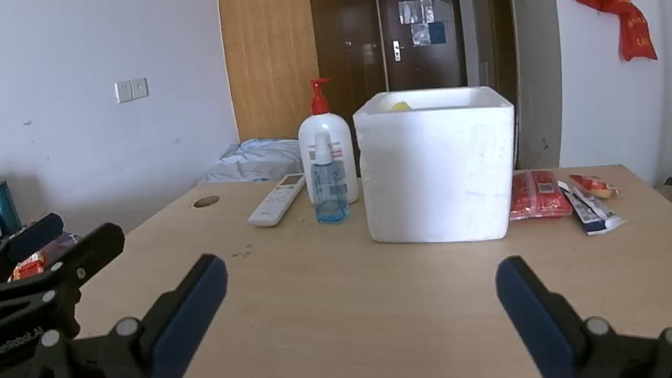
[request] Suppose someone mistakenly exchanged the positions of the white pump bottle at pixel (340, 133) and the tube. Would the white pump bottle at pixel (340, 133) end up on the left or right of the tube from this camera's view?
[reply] right
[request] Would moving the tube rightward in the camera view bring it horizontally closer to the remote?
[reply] no
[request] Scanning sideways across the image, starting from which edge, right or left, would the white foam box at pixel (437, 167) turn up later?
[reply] left
